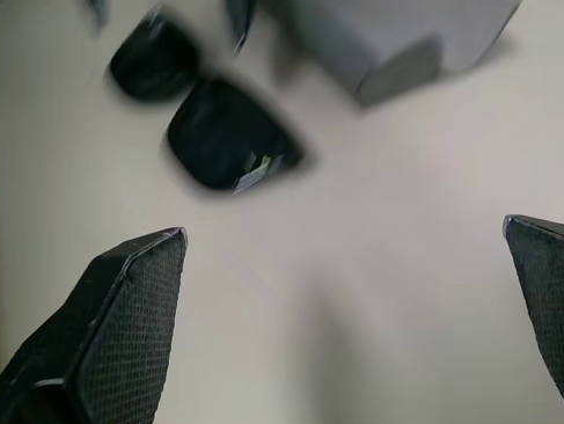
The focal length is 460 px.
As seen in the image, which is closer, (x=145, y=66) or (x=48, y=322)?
(x=48, y=322)

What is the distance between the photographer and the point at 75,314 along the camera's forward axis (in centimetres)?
6.4

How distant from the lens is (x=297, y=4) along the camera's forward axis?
0.258 meters

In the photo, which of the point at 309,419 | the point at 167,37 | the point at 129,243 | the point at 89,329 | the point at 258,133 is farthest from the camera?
the point at 167,37

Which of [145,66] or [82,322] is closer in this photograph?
[82,322]

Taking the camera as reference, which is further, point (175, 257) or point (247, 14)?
point (247, 14)

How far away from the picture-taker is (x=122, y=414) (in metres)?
0.065

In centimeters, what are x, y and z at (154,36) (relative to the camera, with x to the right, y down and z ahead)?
(-7.2, -10.0, 26.1)

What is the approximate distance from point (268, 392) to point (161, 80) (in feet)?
0.583

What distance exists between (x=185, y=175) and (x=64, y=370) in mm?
175

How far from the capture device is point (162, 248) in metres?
0.087

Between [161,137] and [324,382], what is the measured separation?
5.94 inches

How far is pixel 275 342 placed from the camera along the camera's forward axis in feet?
0.561

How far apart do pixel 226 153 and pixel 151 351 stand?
148 mm

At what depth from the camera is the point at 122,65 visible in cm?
26.1

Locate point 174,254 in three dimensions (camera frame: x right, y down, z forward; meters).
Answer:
(-0.022, 0.009, 0.094)

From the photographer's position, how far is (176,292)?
0.093 meters

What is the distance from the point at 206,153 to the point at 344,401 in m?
0.126

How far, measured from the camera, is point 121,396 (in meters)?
0.066

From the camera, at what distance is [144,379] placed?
0.240 feet

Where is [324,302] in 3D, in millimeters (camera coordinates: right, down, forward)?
(17, 36, 180)

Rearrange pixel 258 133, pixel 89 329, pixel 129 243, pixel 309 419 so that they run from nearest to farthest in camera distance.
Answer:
pixel 89 329
pixel 129 243
pixel 309 419
pixel 258 133
